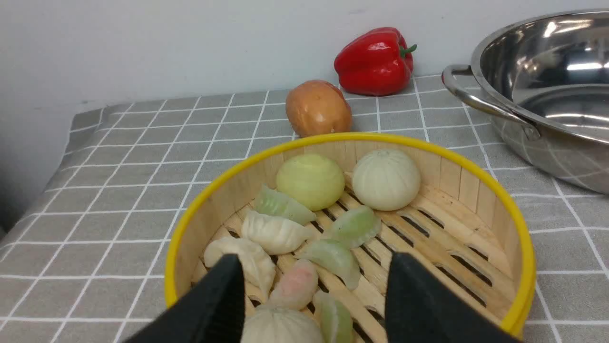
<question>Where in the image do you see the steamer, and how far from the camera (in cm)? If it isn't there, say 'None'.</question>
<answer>x=480, y=190, 30.0 cm</answer>
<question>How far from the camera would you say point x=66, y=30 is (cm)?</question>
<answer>53.3 cm</answer>
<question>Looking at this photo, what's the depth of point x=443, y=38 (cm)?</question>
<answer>52.9 cm</answer>
